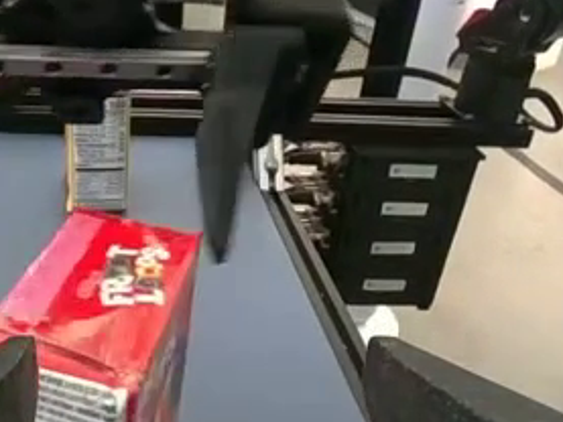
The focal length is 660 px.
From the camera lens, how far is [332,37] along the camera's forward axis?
23.1 cm

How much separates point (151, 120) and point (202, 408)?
0.345 meters

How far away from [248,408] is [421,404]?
0.229 m

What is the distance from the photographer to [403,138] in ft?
2.116

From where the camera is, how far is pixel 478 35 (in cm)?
64.8

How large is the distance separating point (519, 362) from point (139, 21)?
1.679 metres

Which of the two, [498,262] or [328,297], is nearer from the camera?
[328,297]

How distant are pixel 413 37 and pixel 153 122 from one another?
0.893 m

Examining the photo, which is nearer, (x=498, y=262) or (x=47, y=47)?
(x=47, y=47)

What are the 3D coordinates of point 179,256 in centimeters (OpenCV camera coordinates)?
(-3.0, 1.3, 18.8)

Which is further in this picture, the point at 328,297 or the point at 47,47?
the point at 328,297

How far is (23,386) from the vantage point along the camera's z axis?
8.9 centimetres

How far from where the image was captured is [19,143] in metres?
0.537

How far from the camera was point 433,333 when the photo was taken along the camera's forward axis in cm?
177.8

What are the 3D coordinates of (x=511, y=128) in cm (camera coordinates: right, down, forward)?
(20.7, -7.5, 67.2)

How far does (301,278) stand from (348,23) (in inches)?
8.25

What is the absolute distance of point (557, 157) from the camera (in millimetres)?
3079

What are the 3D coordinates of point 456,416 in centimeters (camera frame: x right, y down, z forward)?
(2.1, 2.5, 8.5)

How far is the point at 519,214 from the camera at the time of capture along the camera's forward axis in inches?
99.18

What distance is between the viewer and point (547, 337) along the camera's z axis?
1.851 metres

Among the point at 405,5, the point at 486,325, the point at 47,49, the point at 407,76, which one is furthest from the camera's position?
the point at 486,325

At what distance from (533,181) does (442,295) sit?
107.1 centimetres

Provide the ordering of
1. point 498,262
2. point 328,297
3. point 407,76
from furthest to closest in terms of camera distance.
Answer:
point 498,262 > point 407,76 > point 328,297
